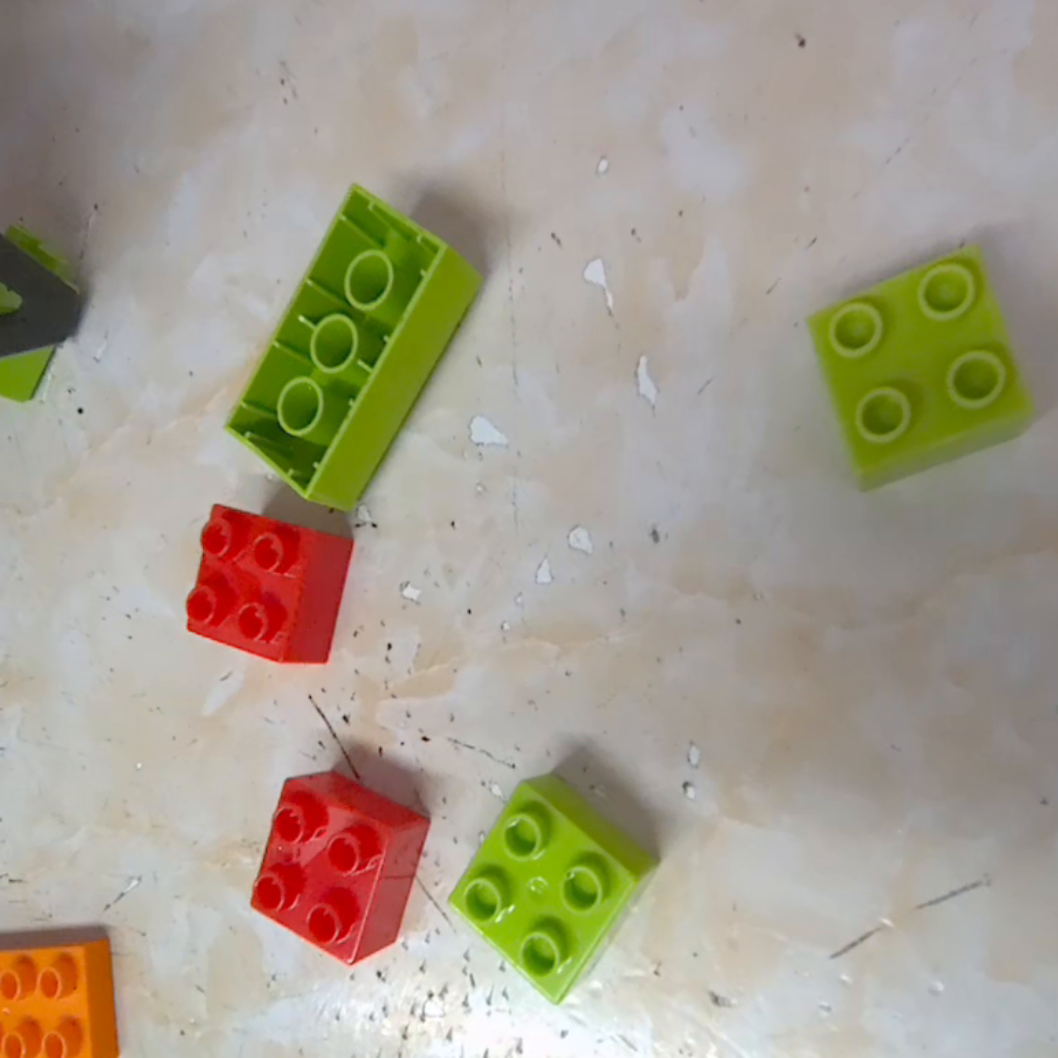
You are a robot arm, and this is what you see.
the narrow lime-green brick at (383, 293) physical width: 4cm
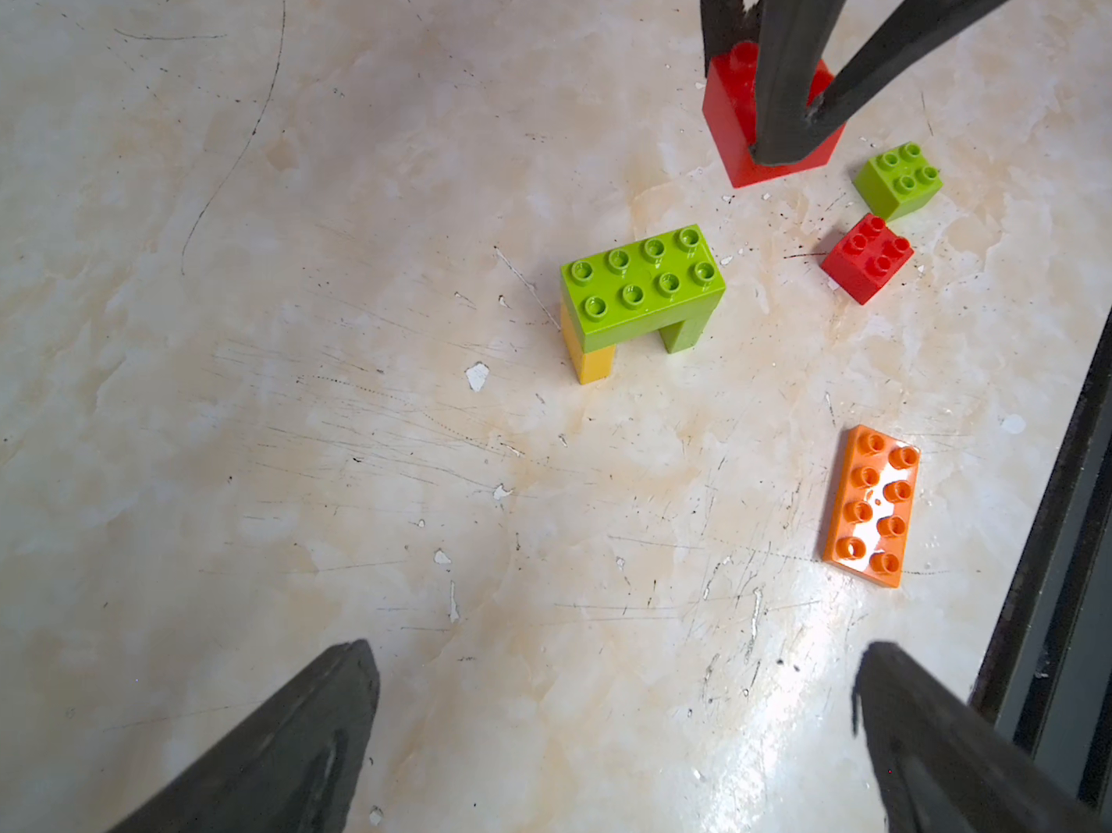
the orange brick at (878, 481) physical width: 3cm
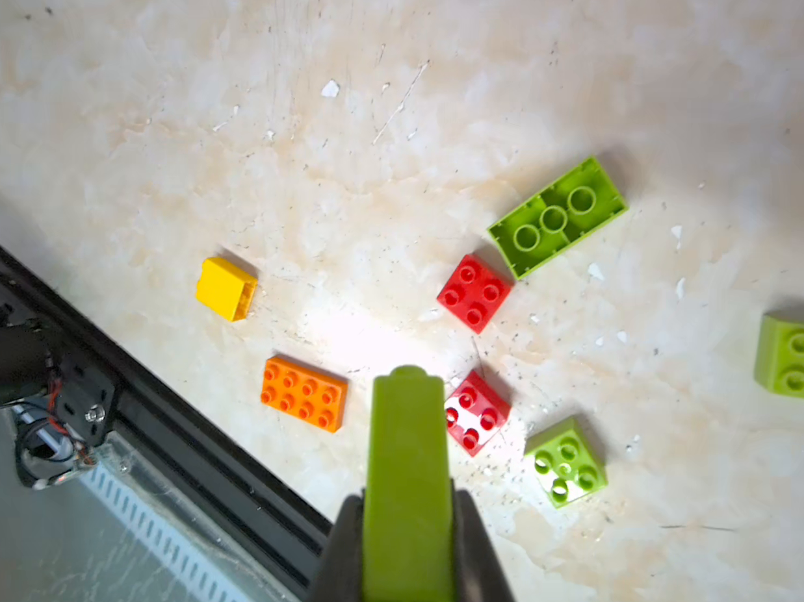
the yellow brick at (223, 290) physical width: 4cm
